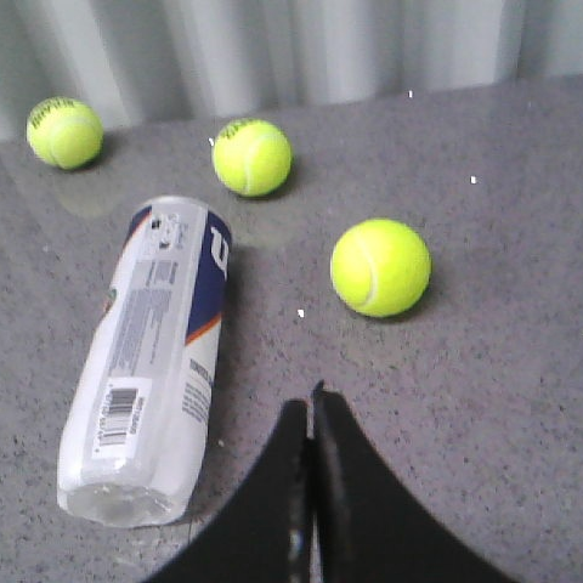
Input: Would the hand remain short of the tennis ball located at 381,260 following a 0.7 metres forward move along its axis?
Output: No
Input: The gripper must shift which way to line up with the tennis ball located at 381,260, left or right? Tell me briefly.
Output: Right for the tennis ball located at 381,260.
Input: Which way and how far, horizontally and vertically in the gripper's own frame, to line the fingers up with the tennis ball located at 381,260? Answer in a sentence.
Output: Go 0.045 metres to the right and 0.052 metres down.
